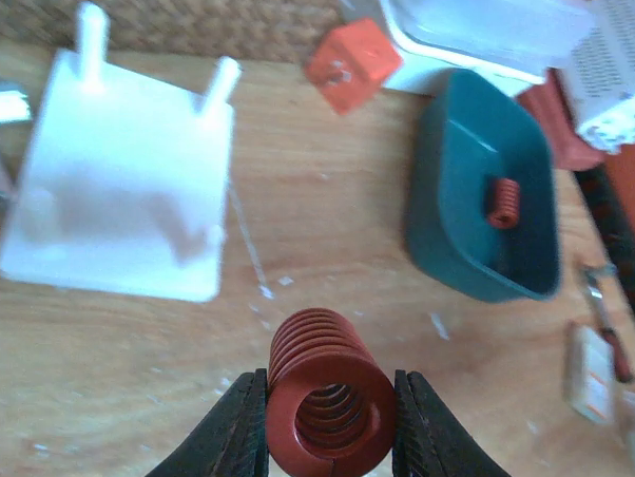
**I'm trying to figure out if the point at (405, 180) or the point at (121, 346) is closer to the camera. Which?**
the point at (121, 346)

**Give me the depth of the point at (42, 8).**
About 26.2 cm from the camera.

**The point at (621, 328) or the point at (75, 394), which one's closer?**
The closer one is the point at (75, 394).

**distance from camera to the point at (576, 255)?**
It's about 54.9 cm away.

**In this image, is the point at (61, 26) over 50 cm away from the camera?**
No.

